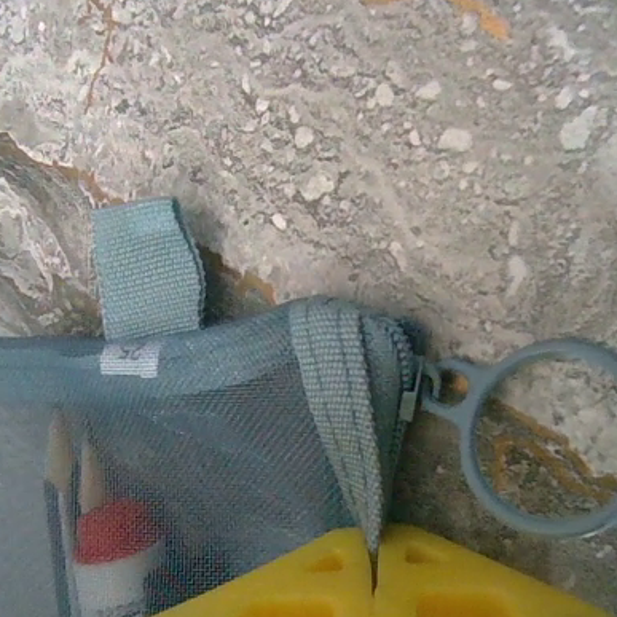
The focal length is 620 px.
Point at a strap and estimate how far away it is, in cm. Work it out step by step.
Location: (150, 271)
Edges: (141, 201), (157, 335)
Span in pixels = √((157 − 141)² + (335 − 201)²) = 135 px
Actual span ≈ 2.3 cm
Distance from the camera = focal length × actual span / span in pixels = 620 × 2.3 / 135 = 10.6 cm
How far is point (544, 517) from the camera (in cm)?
8.3
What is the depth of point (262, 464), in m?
0.10
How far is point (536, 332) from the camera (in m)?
0.08
